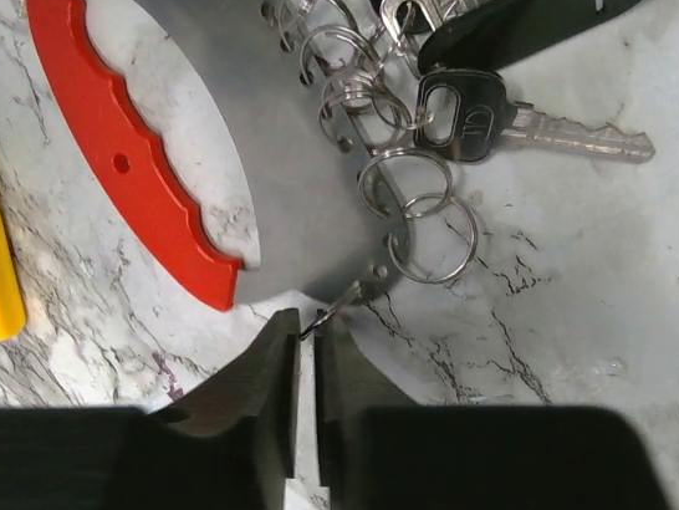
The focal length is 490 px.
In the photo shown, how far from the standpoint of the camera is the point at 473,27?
4.18 inches

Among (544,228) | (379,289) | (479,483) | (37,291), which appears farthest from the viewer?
(37,291)

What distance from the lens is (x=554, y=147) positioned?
0.383ft

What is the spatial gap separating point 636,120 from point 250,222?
107 millimetres

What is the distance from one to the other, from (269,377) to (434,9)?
0.303 feet

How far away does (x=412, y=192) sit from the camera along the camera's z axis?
13.3cm

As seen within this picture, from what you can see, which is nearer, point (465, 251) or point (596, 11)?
point (596, 11)

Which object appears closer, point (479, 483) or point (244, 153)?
point (479, 483)

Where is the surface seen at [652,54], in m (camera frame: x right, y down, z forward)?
(0.067, -0.043, 0.104)

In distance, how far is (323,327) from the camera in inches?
5.27

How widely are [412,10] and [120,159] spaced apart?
10.6cm

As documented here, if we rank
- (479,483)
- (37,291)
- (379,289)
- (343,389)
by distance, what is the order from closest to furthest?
(479,483) → (343,389) → (379,289) → (37,291)

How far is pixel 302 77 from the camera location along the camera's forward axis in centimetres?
13.4

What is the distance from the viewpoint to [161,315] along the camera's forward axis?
18.3 centimetres

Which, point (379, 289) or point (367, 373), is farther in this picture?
point (379, 289)

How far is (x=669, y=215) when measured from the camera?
0.369 ft

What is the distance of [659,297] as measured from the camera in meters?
0.118

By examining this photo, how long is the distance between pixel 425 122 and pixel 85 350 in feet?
0.565

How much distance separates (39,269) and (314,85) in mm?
147

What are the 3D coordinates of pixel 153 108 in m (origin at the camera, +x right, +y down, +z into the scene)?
(-0.059, -0.047, 0.155)

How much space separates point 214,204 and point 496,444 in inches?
5.46

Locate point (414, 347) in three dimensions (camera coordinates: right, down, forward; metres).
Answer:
(0.023, 0.028, 0.147)

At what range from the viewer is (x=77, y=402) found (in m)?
0.222
